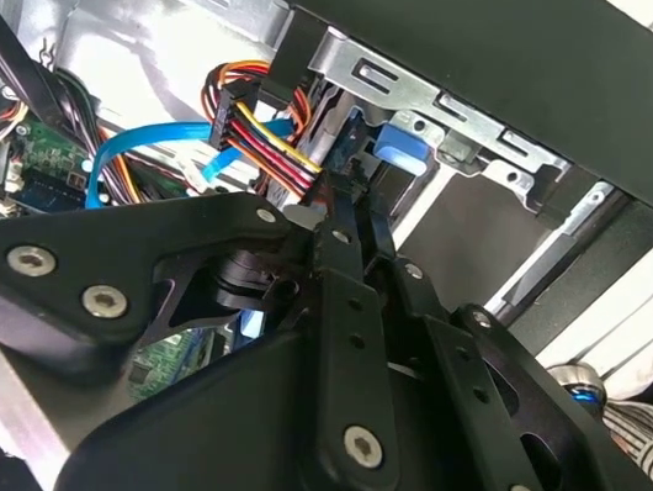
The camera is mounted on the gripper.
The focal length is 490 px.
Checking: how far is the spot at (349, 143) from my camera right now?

approx. 16 cm

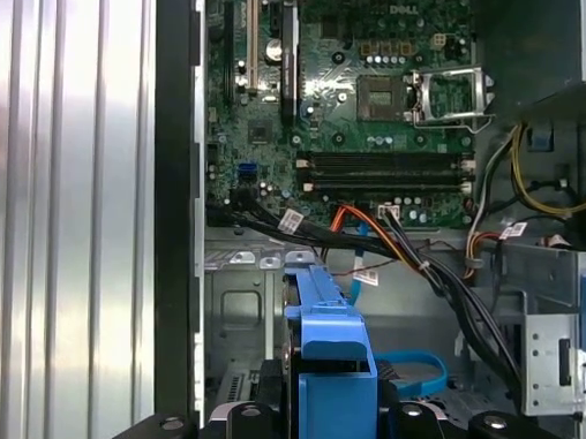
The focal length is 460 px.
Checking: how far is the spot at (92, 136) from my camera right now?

approx. 42 cm

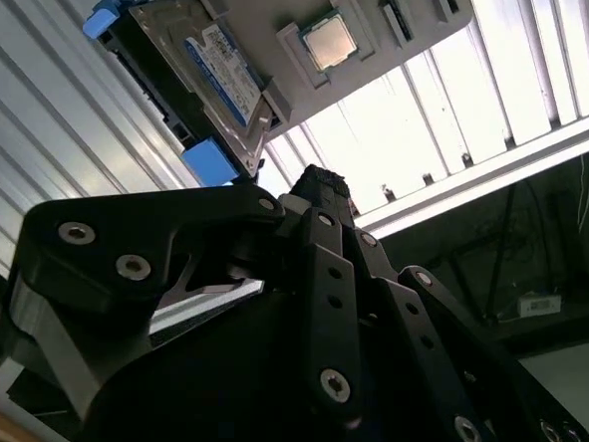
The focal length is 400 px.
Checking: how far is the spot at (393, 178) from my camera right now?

approx. 39 cm

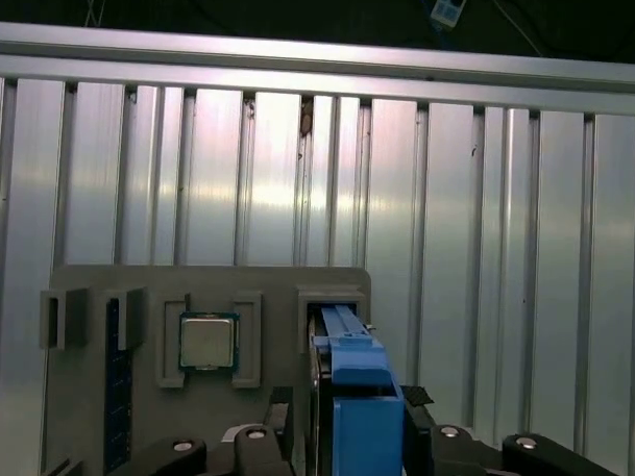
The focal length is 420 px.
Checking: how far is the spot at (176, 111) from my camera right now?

approx. 28 cm

